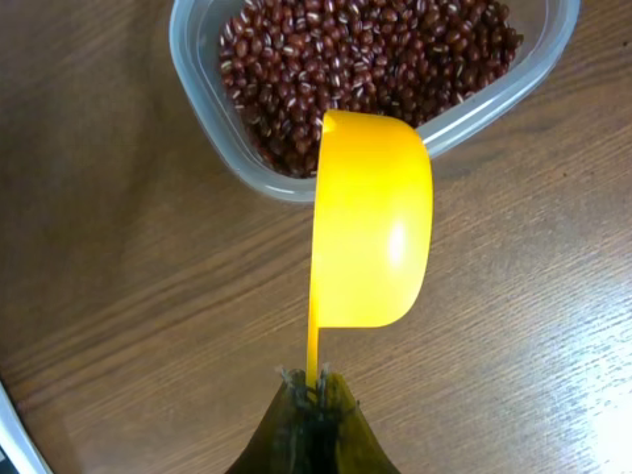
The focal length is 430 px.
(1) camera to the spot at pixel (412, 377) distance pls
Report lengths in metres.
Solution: Roughly 0.241 metres
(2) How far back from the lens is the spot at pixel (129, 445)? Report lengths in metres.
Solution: Roughly 0.258 metres
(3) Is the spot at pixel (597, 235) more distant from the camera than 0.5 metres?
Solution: No
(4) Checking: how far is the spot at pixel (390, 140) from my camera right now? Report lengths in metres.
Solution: Roughly 0.102 metres
